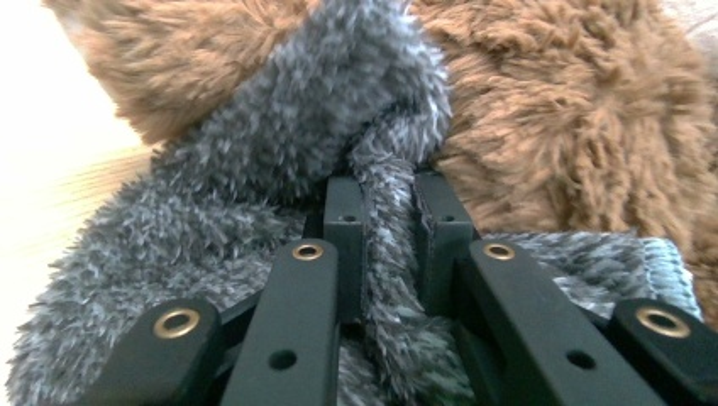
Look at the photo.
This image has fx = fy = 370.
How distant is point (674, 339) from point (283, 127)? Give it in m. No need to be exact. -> About 0.11 m.
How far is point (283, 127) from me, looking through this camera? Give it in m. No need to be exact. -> It's 0.12 m away.
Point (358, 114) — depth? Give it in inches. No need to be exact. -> It's about 4 in away.
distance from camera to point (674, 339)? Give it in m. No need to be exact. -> 0.05 m or so.
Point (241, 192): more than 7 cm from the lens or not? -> yep
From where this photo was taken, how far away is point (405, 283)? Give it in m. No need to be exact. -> The camera is 0.09 m from point (405, 283).
